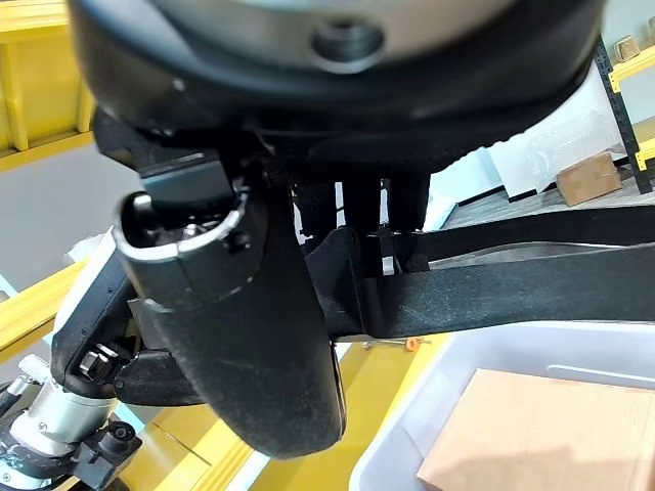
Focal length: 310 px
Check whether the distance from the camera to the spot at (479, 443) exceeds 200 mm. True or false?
true
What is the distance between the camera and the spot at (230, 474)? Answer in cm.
approximately 53.4 cm
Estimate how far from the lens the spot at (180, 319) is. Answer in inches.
approximately 2.9 in
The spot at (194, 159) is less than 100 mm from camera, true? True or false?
true
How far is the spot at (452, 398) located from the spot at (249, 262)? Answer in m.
approximately 0.617 m
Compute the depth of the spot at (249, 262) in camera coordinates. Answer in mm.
approximately 70 mm
